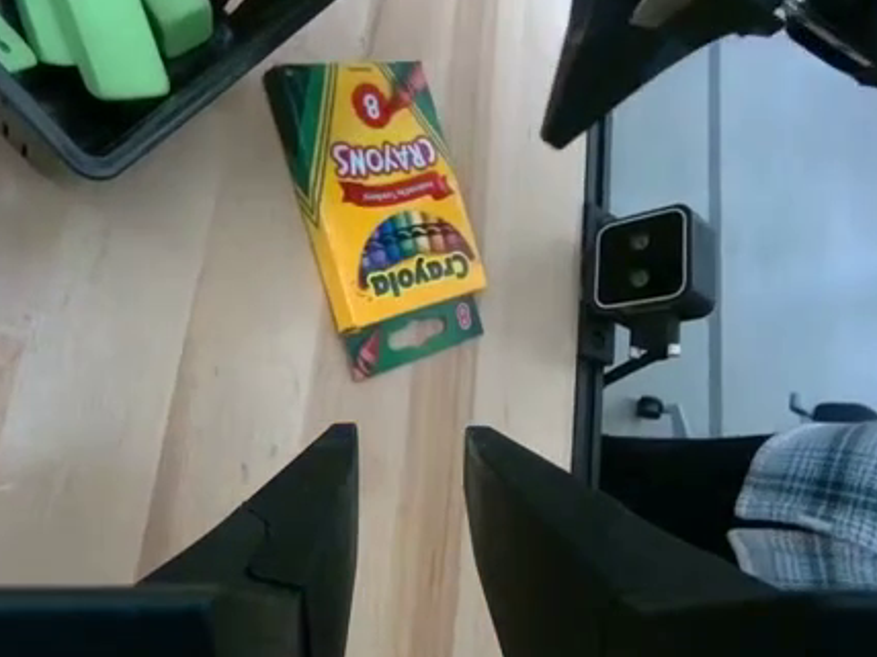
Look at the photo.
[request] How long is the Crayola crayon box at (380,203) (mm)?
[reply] That's around 115mm.
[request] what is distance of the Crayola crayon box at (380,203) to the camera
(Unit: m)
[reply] That's 0.246m.
